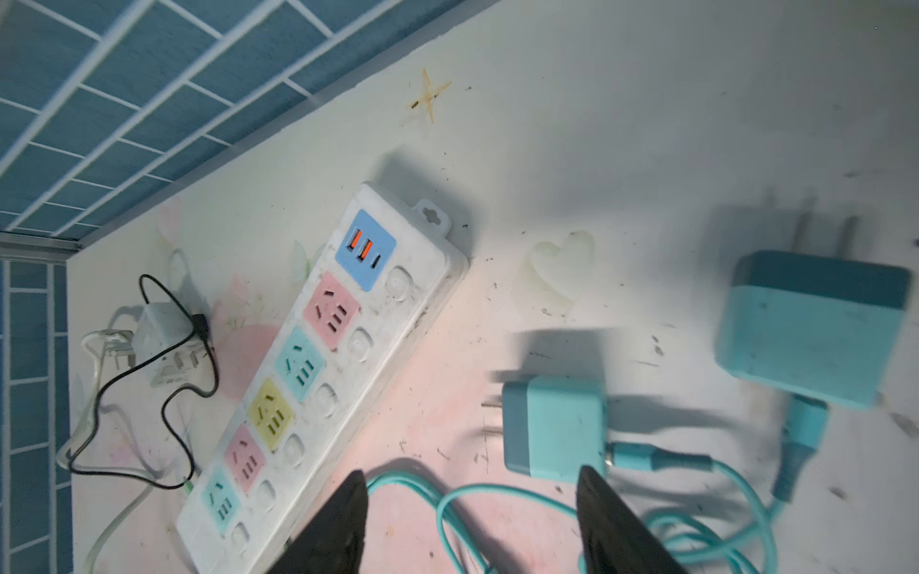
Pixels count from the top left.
Prompt: Which horizontal direction in the frame leads the teal charger plug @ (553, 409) to the power strip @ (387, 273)?
Response: Left

Prompt: For moving the teal charger plug to the power strip, state the direction in the image: up or down.
Response: Up

Prompt: Would a 0.04 meters advance along the gripper axis move the fingertips beyond the level of the power strip?
Response: No

Prompt: i'm wondering: would 0.019 meters forward take the fingertips past the teal charger plug?
Response: No

